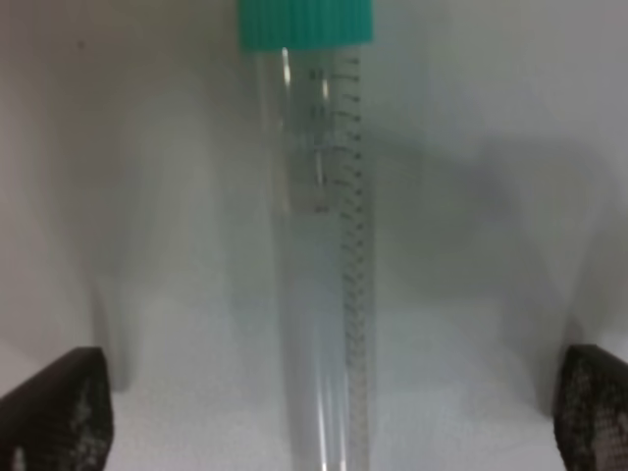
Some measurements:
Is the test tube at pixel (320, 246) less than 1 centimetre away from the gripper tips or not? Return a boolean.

false

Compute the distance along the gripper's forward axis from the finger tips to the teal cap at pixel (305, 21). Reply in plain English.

Projected onto the approach axis, the distance from the fingertips to the teal cap at pixel (305, 21) comes to 13 millimetres.

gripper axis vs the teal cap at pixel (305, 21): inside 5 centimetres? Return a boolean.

false

